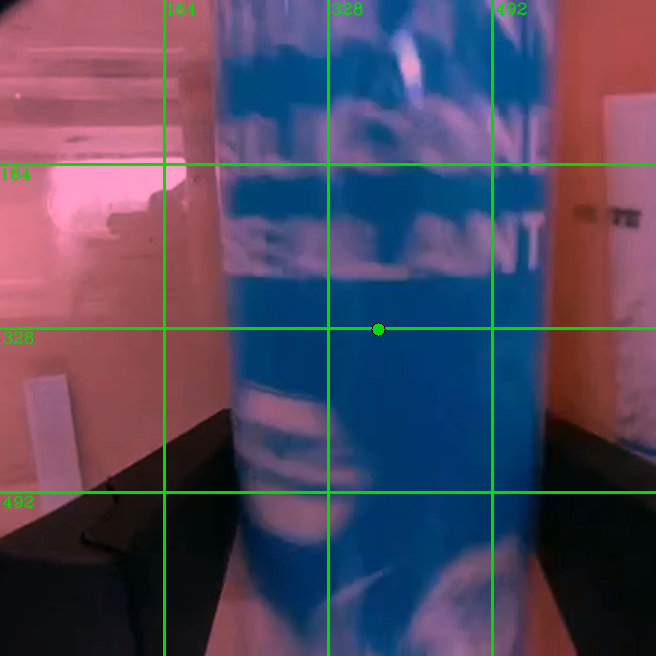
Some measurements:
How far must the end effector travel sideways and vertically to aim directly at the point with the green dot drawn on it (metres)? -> 0.004m left; 0.032m up
